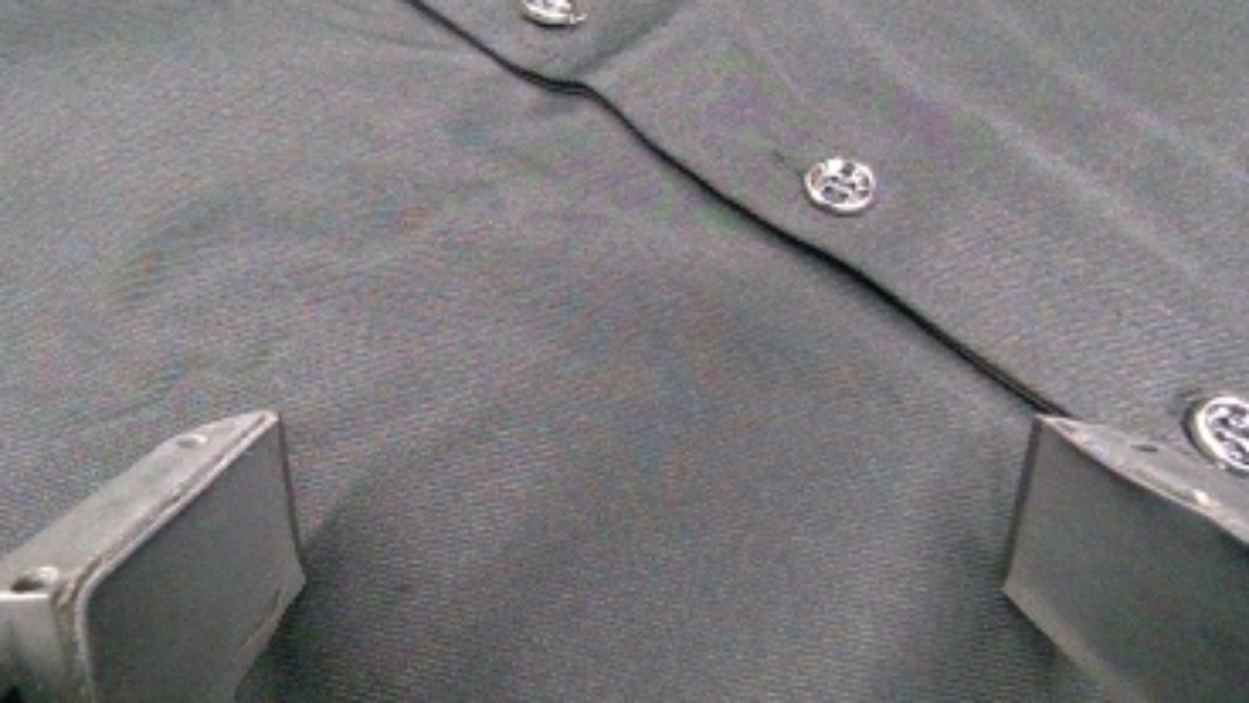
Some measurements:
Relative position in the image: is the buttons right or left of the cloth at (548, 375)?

Right.

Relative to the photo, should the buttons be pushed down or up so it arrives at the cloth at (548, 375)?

Down.

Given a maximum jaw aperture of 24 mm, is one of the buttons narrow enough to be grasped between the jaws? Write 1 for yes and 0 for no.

1

